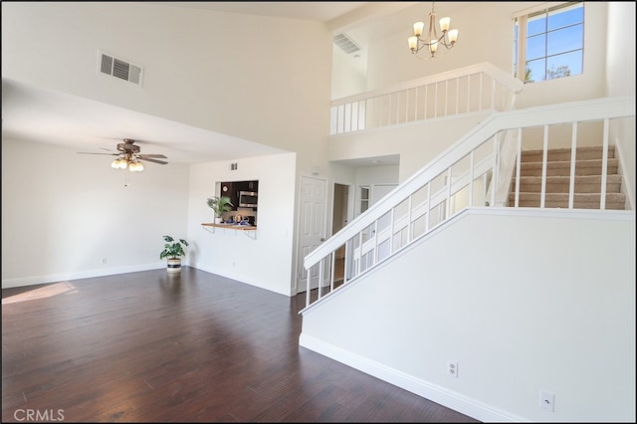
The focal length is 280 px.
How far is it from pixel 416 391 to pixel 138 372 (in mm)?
2498

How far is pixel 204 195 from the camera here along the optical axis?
6980mm

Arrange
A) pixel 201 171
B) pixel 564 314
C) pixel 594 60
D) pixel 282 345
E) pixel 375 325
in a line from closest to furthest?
pixel 564 314, pixel 375 325, pixel 282 345, pixel 594 60, pixel 201 171

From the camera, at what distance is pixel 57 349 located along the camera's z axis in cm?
295

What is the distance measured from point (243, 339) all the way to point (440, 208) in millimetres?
3121

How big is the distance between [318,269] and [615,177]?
4470 millimetres

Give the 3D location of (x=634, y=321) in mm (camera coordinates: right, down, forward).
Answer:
(1778, 619, 1591)

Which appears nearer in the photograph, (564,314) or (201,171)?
(564,314)

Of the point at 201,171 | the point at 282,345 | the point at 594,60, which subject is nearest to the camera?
the point at 282,345

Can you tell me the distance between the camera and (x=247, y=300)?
15.8 ft

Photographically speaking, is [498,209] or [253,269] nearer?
[498,209]

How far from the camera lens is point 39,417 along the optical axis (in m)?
1.31

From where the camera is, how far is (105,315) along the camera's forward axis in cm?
393

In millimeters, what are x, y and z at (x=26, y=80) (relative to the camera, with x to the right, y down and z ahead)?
(-2458, -1110, 2379)

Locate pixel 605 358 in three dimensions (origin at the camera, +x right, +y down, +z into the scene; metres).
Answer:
(1.73, 0.89, 1.71)

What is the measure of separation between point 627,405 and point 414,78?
617cm

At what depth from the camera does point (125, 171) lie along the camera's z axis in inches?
243

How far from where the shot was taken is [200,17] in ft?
9.04

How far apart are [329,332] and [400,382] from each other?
0.82 meters

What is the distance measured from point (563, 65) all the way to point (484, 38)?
4.64 feet

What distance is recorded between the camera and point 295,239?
204 inches

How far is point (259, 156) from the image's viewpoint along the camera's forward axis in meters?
5.64

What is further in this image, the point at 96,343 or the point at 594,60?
the point at 594,60
